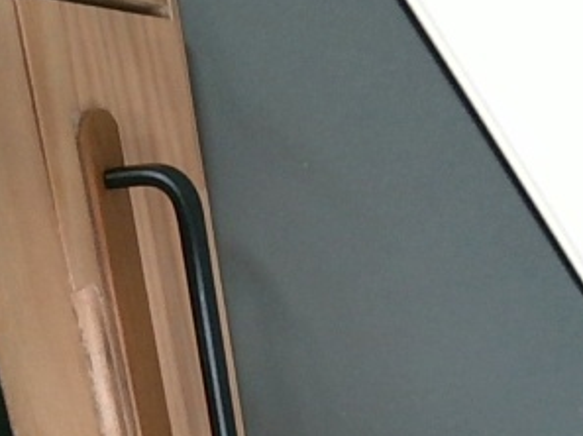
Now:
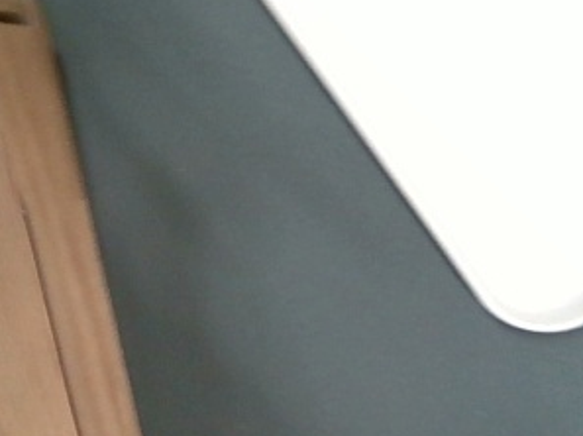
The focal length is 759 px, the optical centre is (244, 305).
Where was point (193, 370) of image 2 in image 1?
[301, 358]
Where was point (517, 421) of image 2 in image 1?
out of view
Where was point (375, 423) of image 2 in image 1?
[479, 415]
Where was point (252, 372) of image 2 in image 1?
[360, 362]
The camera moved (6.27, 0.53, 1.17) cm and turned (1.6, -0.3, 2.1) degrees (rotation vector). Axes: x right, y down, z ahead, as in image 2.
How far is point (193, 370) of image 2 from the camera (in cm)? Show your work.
Match in image 1: (301, 358)
Lens distortion: small
Corrected for the turn = (301, 358) rotated by (-1.6, 0.3, -2.1) degrees = (307, 377)
Parallax in x = 307 - 193 = 114 px
Pixels from centre = 307 - 244 = 63 px
Depth = (focal length * move right - pixels from centre * move ahead) / parallax = (759 * 6.27 - 63 * 1.17) / 114 = (4758.93 - 73.71) / 114 = 4685.22 / 114 = 41.1 cm
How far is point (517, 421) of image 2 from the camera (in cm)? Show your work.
Match in image 1: out of view, so can't triangulate
Depth ≈ 37.5 cm
